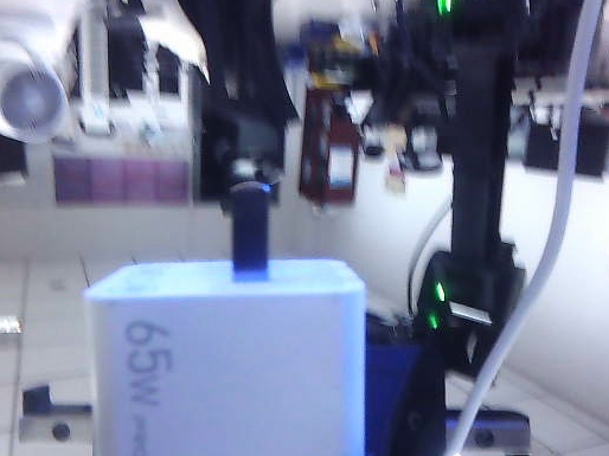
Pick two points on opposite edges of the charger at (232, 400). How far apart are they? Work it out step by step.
True size ≈ 3.9 cm
Opposite edges: (94, 400), (364, 400)
Apparent size = 364 − 94 = 270 px
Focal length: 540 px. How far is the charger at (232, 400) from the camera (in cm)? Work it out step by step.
Distance from the camera = focal length × true size ÷ apparent size = 540 × 3.9 ÷ 270 = 7.8 cm
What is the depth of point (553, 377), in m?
3.983
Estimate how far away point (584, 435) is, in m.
3.527
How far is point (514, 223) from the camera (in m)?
4.188
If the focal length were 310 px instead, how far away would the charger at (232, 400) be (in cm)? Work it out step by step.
Distance from the camera = focal length × true size ÷ apparent size = 310 × 3.9 ÷ 270 = 4.5 cm
